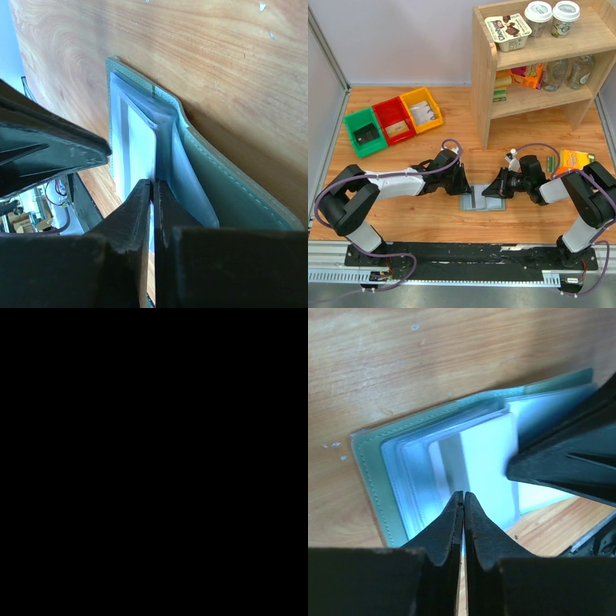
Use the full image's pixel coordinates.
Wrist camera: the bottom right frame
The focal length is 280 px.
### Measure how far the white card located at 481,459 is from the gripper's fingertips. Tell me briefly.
The white card located at 481,459 sits 2.5cm from the gripper's fingertips.

